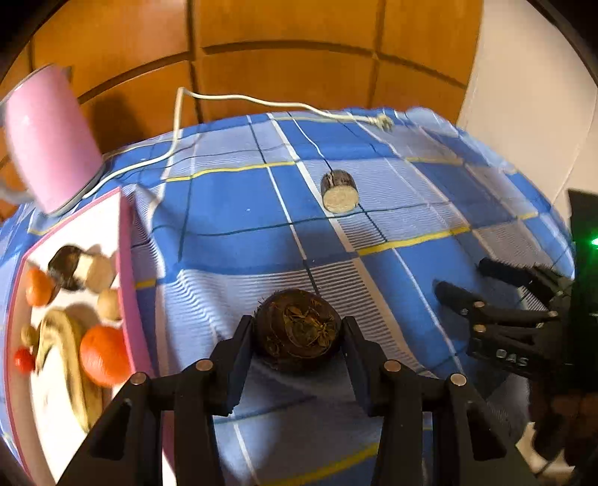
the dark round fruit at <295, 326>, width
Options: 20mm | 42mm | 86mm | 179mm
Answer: 42mm
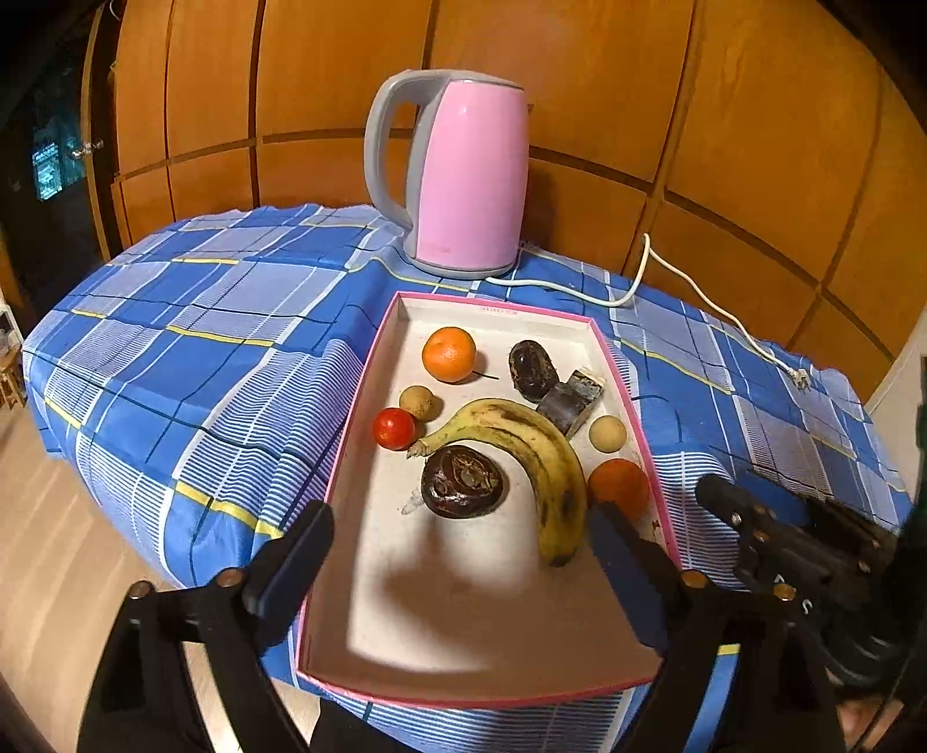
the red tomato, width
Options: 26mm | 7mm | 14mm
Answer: 26mm
